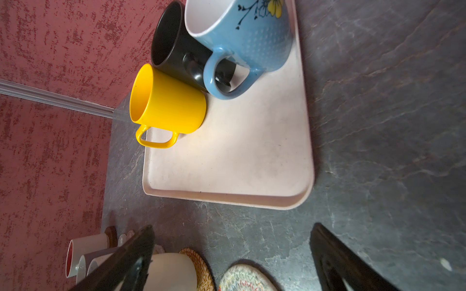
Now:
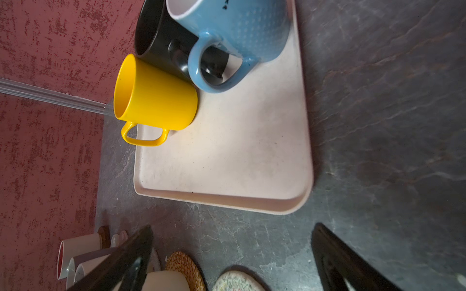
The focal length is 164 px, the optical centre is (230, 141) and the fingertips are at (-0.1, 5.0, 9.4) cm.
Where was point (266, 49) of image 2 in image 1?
[272, 60]
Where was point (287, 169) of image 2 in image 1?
[290, 169]
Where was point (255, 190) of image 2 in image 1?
[261, 188]
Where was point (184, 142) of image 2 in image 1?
[193, 145]
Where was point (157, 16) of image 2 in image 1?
[174, 32]
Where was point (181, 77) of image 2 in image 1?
[192, 85]
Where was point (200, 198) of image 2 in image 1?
[208, 197]
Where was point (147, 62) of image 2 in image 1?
[163, 71]
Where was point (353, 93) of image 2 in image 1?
[349, 100]
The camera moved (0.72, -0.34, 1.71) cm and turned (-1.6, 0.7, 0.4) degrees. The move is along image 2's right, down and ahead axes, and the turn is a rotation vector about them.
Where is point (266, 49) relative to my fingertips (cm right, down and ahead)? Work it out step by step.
Same point in image 1: (272, 60)
Lens distortion: small
Corrected for the turn = (272, 60) rotated by (1.6, -0.7, -0.4) degrees = (270, 54)
Disparity in y = 54 - 49 = 5 px, too small to triangulate
Estimated depth ≈ 16.0 cm
Right of the camera ≈ 3.6 cm
Down from the camera ≈ -8.4 cm
Offset = (right, down, depth) - fingertips = (3.6, -8.4, 16.0) - (-0.1, 5.0, 9.4) = (3.7, -13.4, 6.6) cm
Between the fingers? no
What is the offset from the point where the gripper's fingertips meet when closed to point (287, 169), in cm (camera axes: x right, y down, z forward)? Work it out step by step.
Same point in image 1: (290, 169)
Lens distortion: small
Corrected for the turn = (290, 169) rotated by (1.6, -0.7, -0.4) degrees = (288, 164)
Disparity in y = 164 - 169 = -5 px, too small to triangulate
Estimated depth ≈ 16.0 cm
Right of the camera = (x - centre x) × depth / focal length = (287 - 230) × 16.0 / 164 = 5.6 cm
Down from the camera = (y - centre y) × depth / focal length = (169 - 141) × 16.0 / 164 = 2.7 cm
Offset = (right, down, depth) - fingertips = (5.6, 2.7, 16.0) - (-0.1, 5.0, 9.4) = (5.7, -2.3, 6.6) cm
Between the fingers? no
